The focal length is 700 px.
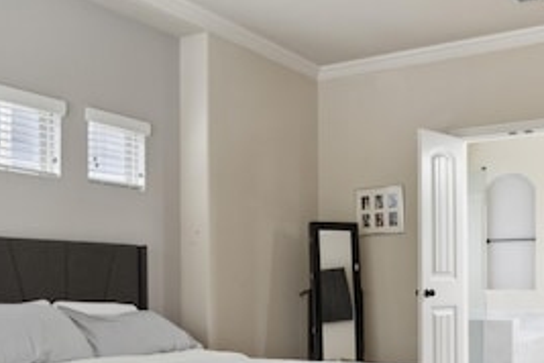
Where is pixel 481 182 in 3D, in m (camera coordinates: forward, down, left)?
(7.68, 0.01, -2.34)

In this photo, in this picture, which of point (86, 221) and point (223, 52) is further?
point (223, 52)

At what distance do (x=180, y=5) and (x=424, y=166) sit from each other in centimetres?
195

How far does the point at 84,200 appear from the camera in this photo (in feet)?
14.0

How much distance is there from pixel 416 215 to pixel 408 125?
0.70 meters

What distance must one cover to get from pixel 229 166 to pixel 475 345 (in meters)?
3.15

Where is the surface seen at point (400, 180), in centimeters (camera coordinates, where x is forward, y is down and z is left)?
(549, 0, -101)

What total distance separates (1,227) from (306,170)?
2.62 meters

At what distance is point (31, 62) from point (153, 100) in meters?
0.88

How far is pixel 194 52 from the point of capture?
16.4 feet

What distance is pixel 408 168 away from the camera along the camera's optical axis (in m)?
5.47

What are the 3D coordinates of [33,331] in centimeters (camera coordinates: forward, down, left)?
(324, 68, 105)

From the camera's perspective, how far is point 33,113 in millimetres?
4103

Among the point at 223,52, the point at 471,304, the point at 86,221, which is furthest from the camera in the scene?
the point at 471,304

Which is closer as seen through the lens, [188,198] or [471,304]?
[188,198]

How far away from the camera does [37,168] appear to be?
4061 millimetres

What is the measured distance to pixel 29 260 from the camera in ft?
12.5

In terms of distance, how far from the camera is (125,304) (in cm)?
421

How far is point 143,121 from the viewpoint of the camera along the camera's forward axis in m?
4.71

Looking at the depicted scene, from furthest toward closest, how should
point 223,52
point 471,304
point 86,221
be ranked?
point 471,304 > point 223,52 > point 86,221

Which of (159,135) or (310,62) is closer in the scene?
(159,135)

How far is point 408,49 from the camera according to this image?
17.9ft

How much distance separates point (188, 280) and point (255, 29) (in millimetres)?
1792
